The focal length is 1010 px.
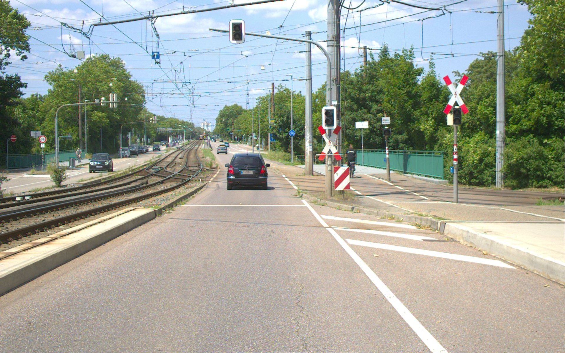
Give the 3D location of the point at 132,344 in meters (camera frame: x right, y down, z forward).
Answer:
(-1.21, 1.40, 8.24)

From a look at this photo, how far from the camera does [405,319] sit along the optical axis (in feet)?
31.6

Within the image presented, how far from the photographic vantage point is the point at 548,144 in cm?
4118

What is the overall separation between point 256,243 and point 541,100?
2636cm

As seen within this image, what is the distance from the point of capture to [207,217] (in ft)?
85.4

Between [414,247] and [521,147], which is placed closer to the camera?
[414,247]

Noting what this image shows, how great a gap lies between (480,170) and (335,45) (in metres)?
10.6

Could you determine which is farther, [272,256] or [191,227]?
[191,227]

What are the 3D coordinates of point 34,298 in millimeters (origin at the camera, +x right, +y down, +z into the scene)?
(-2666, 1351, 10937)

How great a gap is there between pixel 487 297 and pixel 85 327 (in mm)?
4556

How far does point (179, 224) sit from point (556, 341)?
15372mm

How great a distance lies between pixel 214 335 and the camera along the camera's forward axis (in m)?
8.69

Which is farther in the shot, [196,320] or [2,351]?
[196,320]

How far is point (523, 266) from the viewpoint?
1433cm

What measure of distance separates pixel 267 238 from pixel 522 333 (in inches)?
420

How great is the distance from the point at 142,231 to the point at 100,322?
38.7 ft

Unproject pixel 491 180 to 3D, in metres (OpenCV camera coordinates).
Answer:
(9.14, 0.31, 43.66)

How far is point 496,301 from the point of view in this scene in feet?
35.7

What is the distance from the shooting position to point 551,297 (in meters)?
11.3

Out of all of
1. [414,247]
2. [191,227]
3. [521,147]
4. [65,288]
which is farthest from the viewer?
[521,147]

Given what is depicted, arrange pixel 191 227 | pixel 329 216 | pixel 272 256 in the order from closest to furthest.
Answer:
pixel 272 256
pixel 191 227
pixel 329 216

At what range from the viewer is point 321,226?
2253 cm

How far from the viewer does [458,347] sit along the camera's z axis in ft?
27.2
